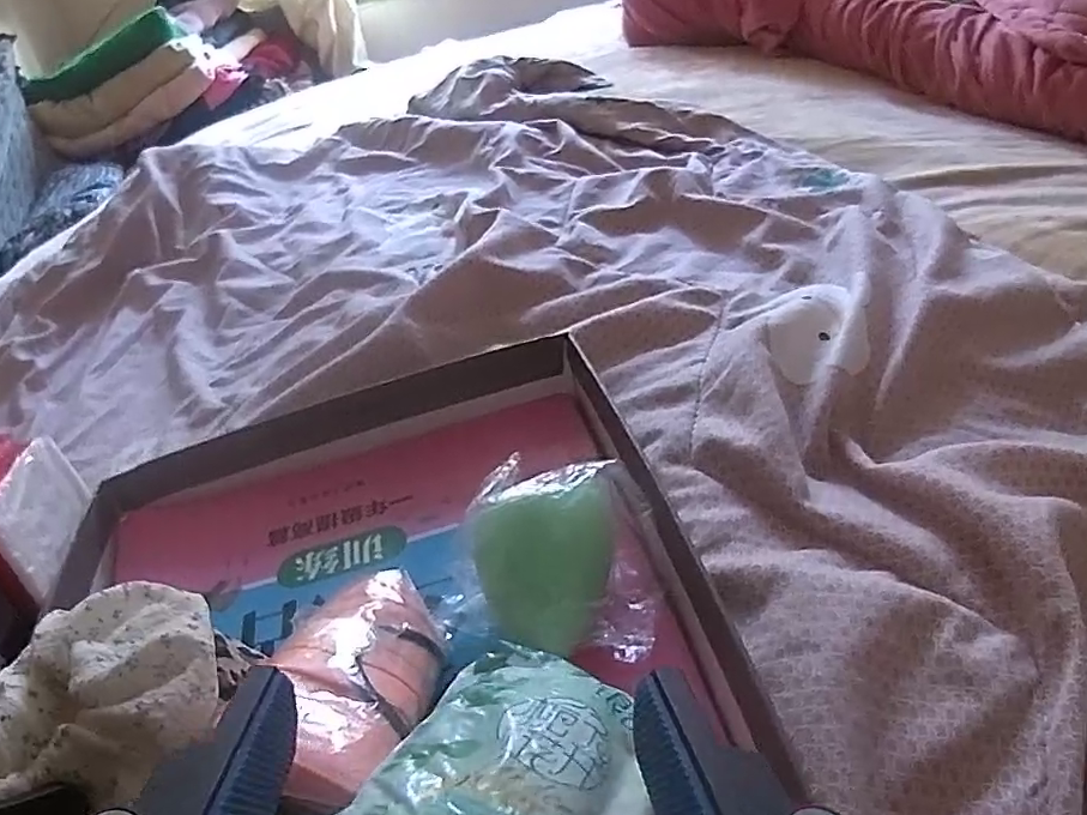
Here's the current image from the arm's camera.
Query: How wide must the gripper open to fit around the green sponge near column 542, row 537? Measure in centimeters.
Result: About 3.9 cm, judging by the image.
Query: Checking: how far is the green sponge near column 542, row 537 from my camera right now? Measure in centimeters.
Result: About 20.2 cm from the camera.
